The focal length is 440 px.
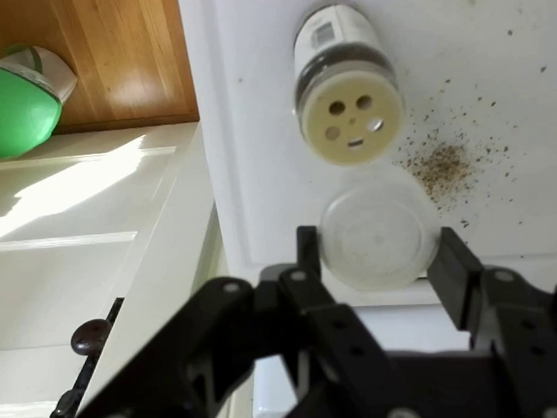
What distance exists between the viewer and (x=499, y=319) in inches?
3.78

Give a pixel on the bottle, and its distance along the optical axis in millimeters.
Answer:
[349,71], 161 millimeters

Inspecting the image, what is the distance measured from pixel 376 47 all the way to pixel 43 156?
1.337 m

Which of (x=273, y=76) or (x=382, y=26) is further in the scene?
(x=273, y=76)

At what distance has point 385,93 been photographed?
0.161m

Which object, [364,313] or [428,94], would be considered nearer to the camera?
[428,94]

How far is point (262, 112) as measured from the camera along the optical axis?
28.2 cm

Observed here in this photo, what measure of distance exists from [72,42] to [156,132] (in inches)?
12.69

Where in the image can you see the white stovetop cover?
(262, 190)

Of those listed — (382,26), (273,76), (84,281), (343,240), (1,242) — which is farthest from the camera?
(1,242)

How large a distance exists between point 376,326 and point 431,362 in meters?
0.318

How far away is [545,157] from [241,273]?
24.2cm

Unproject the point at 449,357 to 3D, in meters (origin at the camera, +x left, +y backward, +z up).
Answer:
(-0.037, -0.095, -0.032)

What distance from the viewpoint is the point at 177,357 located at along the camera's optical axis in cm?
9.2

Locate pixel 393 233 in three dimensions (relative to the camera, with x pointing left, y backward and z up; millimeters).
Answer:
(-40, -152, -8)

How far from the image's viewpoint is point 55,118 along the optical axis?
1175mm

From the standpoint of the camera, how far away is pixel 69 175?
1194 mm

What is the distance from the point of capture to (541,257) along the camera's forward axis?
0.347 metres

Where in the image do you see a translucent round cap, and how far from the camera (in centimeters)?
(379, 247), 15.3 centimeters

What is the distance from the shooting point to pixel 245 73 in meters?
0.267
